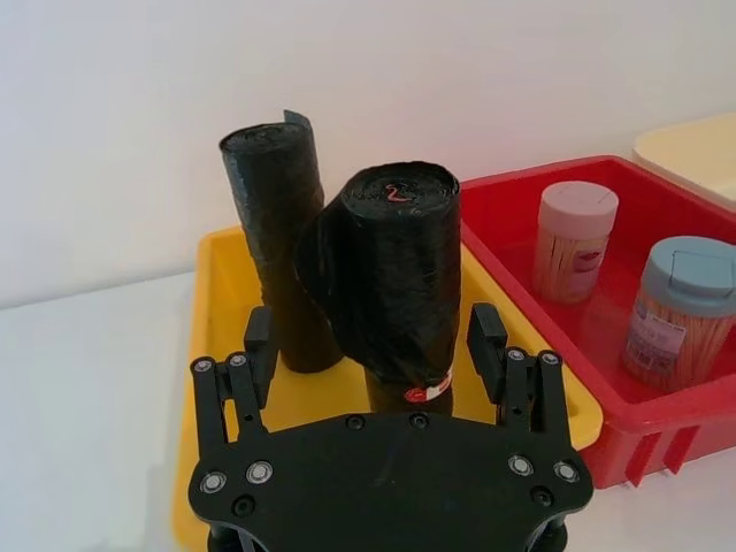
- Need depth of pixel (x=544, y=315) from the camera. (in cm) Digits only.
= 22.9
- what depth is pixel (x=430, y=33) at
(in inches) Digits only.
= 14.5
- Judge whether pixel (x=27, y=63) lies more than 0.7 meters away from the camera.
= no
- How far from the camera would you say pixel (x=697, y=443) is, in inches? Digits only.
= 8.7
